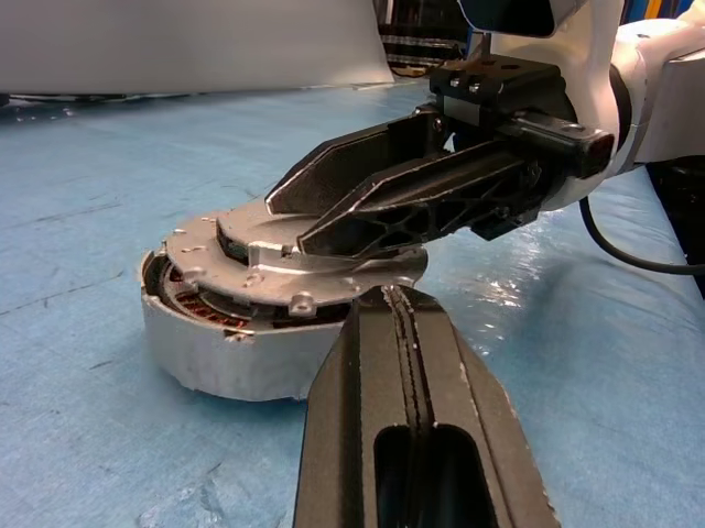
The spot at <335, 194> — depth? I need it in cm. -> 16
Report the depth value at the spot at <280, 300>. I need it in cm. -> 12
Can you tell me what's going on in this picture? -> Black robot gripper fingers, some on a white robot arm, are gathered around a round silver metal part with copper-coloured windings on a blue covered surface.
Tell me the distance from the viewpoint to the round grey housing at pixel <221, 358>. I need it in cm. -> 12
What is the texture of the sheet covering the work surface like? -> Shiny, with creases and scuff marks
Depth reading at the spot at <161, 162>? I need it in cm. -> 37
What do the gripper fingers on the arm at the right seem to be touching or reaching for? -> The top of a round metal part
